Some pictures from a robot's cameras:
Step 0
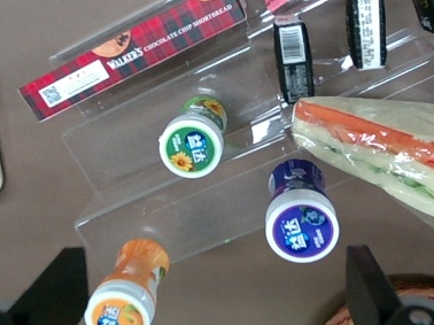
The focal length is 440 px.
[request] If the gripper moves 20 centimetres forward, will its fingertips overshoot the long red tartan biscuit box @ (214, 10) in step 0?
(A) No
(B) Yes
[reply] (A)
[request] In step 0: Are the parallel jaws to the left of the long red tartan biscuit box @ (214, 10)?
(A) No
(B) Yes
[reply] (A)
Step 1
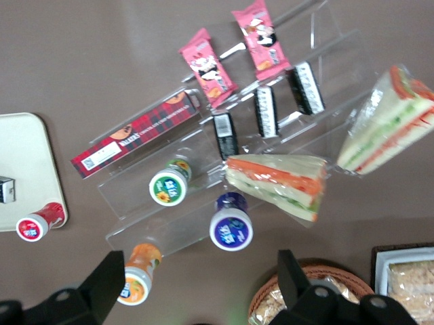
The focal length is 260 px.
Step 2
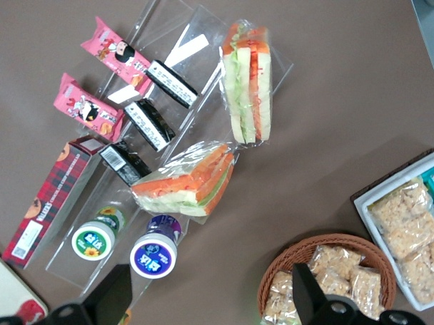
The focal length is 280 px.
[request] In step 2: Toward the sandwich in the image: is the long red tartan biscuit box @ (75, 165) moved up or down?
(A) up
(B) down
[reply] (A)
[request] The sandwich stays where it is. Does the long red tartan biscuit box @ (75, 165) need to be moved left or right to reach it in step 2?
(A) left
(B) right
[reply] (B)
